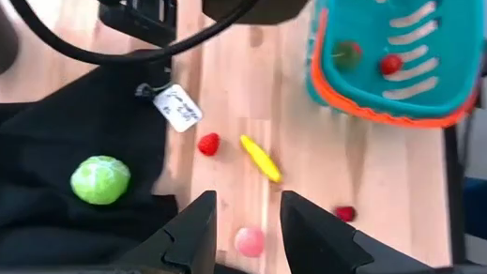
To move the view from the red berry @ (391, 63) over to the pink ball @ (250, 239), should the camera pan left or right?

left

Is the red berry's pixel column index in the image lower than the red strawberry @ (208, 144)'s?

no

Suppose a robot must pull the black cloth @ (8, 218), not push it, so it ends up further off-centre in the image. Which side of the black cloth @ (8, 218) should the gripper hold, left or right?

left

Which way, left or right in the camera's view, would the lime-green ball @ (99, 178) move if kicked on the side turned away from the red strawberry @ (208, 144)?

right

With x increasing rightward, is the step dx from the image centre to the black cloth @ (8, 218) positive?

no

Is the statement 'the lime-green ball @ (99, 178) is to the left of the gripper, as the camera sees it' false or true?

true

